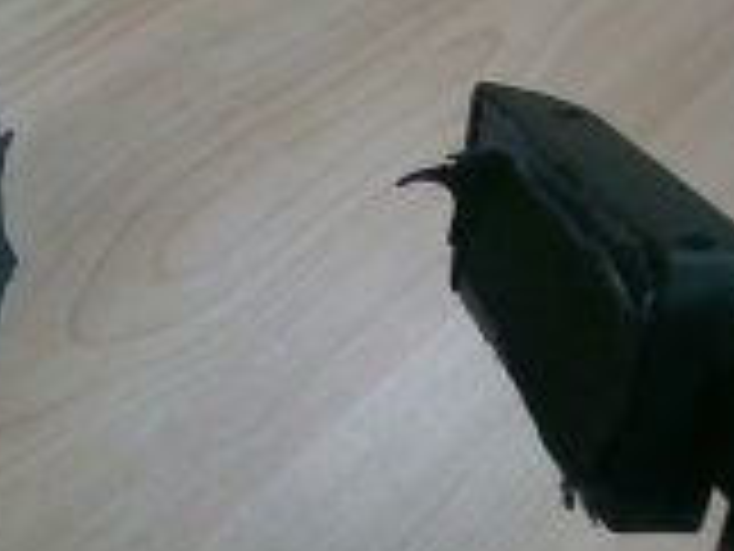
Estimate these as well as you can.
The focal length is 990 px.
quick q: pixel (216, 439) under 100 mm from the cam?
No
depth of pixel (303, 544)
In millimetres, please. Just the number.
206
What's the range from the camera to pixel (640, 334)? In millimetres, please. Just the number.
84
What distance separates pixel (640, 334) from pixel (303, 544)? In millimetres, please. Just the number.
136
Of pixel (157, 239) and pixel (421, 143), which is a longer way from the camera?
pixel (421, 143)
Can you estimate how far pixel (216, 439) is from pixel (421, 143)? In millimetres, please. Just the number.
82
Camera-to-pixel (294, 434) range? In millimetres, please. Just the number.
208
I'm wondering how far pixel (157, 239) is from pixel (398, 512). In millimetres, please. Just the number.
76
